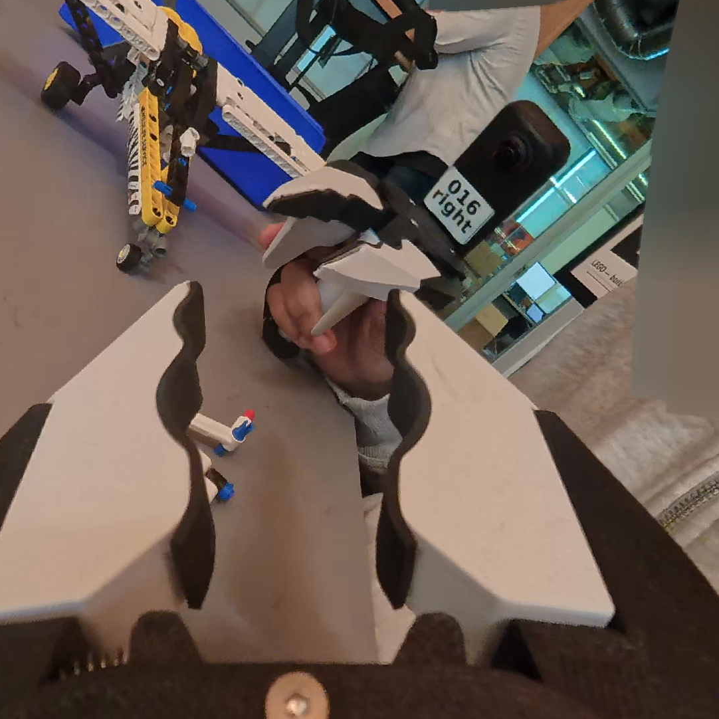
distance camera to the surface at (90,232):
27.1cm.
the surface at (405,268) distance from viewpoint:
23.9cm.
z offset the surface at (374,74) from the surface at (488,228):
167.2cm.
